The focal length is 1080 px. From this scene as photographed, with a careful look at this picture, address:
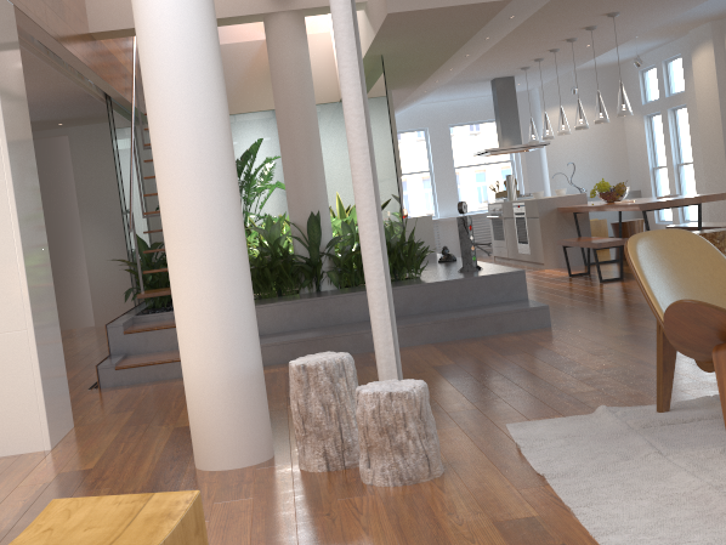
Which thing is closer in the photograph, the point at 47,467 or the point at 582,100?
the point at 47,467

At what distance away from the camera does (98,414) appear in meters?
6.11

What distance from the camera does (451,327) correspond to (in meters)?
7.37

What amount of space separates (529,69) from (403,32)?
6396 mm

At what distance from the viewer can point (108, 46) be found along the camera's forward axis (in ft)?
30.4

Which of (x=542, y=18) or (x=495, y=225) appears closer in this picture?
(x=542, y=18)

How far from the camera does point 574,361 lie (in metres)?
5.88

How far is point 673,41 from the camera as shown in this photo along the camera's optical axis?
48.1ft

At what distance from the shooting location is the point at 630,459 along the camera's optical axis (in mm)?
3673

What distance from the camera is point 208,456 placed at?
4.32 meters

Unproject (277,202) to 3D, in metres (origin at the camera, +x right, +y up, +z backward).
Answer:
(-1.02, 0.84, -12.79)

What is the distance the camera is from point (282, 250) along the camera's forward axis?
8.51 metres

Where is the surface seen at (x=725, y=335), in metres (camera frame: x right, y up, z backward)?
(1.21, -0.21, -3.61)

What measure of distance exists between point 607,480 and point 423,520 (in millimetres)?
631

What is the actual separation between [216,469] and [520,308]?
3.56m

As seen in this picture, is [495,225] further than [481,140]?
No

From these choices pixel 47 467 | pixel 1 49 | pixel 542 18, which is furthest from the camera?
pixel 542 18

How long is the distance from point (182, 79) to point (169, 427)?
1962mm

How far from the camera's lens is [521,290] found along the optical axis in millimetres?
8007

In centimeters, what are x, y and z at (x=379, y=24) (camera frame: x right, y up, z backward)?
(12, 181, -788)

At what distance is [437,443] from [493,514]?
0.59 m

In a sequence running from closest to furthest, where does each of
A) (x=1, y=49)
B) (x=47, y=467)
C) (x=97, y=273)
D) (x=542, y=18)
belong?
(x=47, y=467), (x=1, y=49), (x=542, y=18), (x=97, y=273)

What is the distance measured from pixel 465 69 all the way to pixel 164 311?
617 cm
